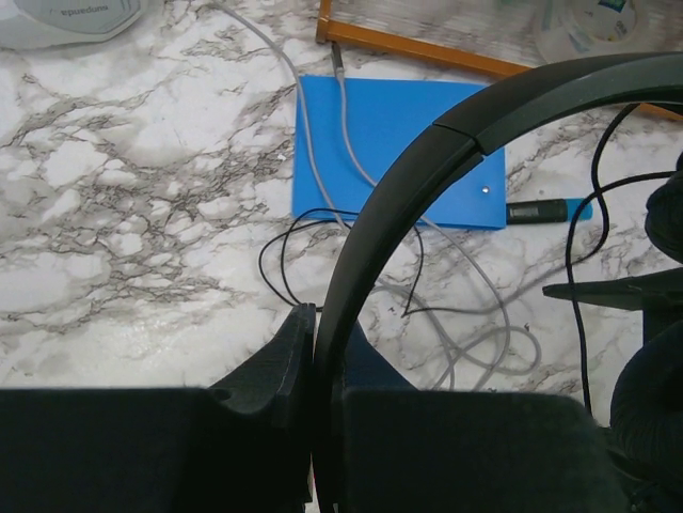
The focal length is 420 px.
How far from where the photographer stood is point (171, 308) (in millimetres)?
400

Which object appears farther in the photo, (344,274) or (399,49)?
(399,49)

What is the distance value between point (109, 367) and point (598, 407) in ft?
1.660

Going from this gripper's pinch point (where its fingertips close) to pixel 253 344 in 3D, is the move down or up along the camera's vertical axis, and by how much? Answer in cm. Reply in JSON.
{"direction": "down", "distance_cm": 6.2}

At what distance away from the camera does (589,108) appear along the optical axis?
81mm

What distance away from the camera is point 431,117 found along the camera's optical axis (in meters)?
0.453

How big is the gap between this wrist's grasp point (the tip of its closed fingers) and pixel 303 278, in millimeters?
277

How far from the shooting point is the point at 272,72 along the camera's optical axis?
17.70 inches

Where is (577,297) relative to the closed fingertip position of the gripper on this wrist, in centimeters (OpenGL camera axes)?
(15.4, -0.4, -11.3)

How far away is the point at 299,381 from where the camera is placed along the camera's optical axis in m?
0.082

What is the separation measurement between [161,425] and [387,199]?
64mm

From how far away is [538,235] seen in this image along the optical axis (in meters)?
0.473

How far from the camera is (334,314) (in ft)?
0.300

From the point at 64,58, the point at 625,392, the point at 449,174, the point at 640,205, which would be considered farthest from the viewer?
the point at 640,205

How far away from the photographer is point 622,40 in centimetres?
45.5

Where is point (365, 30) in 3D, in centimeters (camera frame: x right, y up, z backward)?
(2.2, 25.0, -44.9)

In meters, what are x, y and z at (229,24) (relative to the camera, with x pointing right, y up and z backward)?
(-0.125, 0.257, -0.450)

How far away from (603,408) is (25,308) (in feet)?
1.954

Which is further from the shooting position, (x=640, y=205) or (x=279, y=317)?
(x=640, y=205)

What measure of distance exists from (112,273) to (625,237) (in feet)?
1.851

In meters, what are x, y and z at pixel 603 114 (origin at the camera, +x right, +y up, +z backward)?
(0.319, 0.181, -0.511)

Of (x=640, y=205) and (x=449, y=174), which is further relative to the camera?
(x=640, y=205)

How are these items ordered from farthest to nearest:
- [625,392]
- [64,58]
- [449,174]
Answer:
[64,58], [625,392], [449,174]

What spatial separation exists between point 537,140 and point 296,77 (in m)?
0.288

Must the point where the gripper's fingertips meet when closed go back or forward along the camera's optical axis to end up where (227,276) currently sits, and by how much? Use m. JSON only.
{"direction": "forward", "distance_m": 0.263}

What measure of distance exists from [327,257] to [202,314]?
0.135 meters

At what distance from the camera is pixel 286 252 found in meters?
0.425
